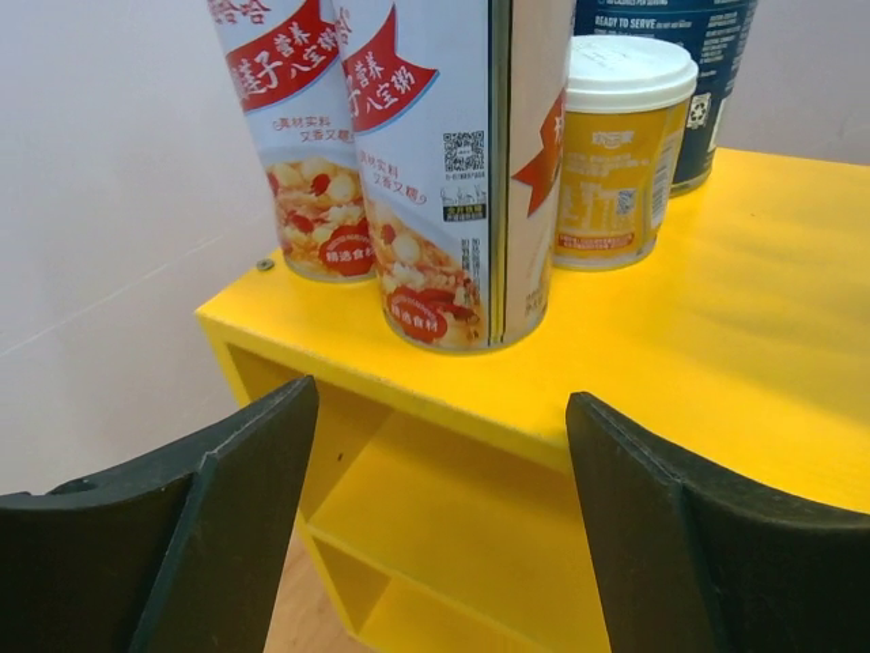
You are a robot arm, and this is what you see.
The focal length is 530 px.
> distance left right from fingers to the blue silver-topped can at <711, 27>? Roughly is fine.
Just about 11 centimeters right.
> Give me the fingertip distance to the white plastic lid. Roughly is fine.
The fingertips are 12 centimeters from the white plastic lid.
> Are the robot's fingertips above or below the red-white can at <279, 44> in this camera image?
In the camera image, the robot's fingertips are below the red-white can at <279, 44>.
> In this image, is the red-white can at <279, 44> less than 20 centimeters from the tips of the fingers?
Yes.
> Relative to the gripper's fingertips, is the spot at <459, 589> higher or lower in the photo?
In the photo, the spot at <459, 589> appears lower than the gripper's fingertips.
